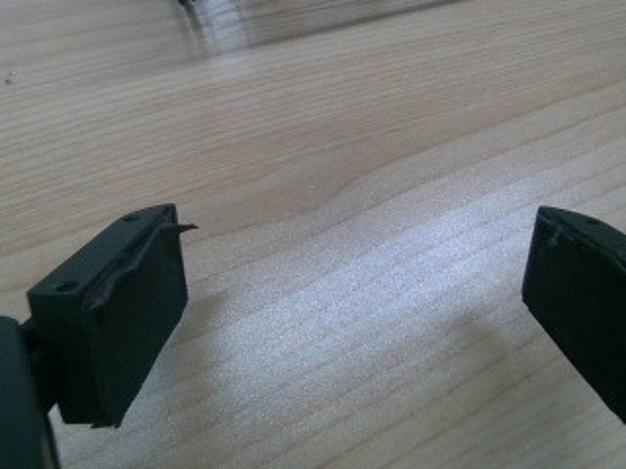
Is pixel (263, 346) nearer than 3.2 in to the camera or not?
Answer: Nope
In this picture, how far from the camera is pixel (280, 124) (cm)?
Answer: 14.2 cm
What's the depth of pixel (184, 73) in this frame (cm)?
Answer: 15.2 cm
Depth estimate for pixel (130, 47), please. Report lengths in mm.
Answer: 157 mm
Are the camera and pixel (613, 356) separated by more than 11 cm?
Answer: Nope
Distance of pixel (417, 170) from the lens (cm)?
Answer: 13.4 cm
